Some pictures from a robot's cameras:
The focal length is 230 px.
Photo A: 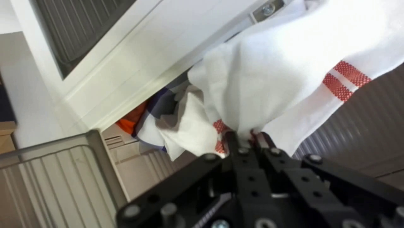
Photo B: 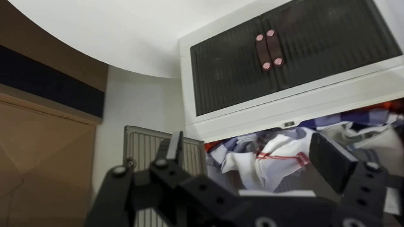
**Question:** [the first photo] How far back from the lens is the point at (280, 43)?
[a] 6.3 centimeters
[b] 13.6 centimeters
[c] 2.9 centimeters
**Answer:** b

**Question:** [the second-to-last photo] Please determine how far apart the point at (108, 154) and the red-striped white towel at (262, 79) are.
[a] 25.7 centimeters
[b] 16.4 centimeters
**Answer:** b

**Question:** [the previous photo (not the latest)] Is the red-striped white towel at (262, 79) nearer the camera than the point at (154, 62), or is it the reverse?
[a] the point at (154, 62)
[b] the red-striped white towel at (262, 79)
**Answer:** b

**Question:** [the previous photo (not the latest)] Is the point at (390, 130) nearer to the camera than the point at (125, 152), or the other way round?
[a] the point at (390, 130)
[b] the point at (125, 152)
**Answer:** b

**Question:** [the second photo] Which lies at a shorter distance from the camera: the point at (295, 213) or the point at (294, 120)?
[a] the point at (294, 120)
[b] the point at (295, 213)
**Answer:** b

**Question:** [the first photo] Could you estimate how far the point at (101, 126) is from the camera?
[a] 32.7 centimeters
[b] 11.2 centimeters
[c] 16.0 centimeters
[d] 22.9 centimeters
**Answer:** d

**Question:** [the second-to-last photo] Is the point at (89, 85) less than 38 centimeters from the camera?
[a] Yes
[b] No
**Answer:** a

